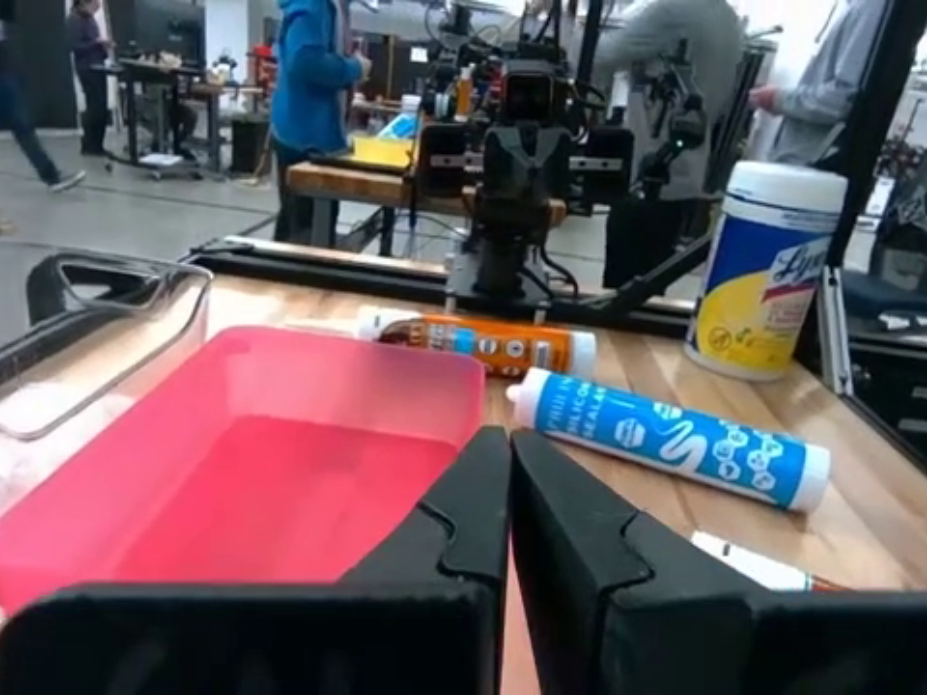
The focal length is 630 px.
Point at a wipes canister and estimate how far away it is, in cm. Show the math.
Location: (781, 199)
Opposite edges: (733, 374), (793, 166)
Span in the image = sqrt((793 - 733)**2 + (374 - 166)**2) = 216 px
Actual span ~ 21.5 cm
Depth = focal length * actual span / span in the image = 630 * 21.5 / 216 = 62.7 cm
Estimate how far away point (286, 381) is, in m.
0.460
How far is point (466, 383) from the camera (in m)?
0.477
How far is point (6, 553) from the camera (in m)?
0.238
